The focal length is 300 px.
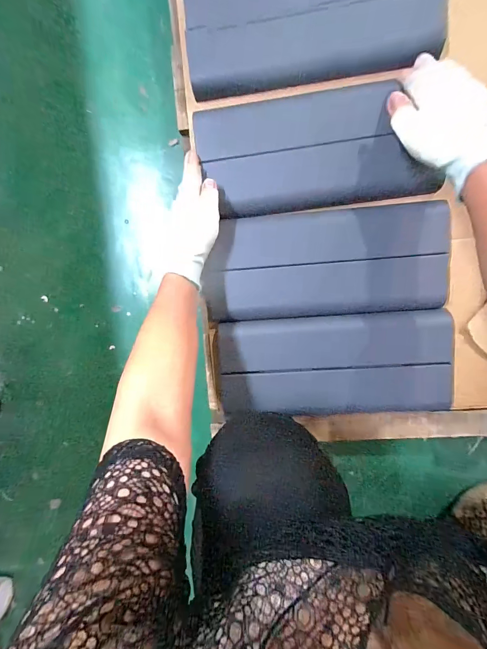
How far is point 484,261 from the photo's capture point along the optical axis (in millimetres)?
280

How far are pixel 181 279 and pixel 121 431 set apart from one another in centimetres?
18.0

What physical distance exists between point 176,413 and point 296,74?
0.47 meters

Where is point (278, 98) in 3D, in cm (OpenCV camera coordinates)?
(4.8, -30.8, 41.3)

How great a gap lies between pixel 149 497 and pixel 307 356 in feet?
0.97

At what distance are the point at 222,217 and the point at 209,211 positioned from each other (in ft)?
0.09

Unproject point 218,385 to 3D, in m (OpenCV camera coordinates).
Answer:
(-0.039, 0.094, 0.468)

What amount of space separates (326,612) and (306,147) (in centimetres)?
50.1

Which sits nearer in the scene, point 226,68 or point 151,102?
point 226,68

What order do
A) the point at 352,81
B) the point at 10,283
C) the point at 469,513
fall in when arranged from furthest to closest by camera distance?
the point at 10,283 > the point at 469,513 > the point at 352,81

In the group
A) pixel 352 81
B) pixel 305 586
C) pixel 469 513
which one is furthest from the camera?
pixel 469 513

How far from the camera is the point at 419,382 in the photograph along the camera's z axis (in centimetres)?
44.3

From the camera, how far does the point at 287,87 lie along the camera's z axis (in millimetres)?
408

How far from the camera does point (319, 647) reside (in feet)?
0.55

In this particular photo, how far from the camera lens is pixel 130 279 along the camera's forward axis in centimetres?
63.2

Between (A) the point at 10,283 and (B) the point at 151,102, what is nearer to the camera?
(B) the point at 151,102

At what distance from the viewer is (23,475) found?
27.20 inches

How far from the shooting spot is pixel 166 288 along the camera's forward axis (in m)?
0.36

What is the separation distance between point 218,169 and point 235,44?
14.9cm

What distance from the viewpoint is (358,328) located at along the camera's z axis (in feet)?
1.44

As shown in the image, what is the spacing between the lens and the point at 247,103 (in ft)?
1.36

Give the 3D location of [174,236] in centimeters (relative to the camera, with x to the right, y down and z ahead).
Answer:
(-8.6, -10.9, 37.8)

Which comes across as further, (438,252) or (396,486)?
(396,486)
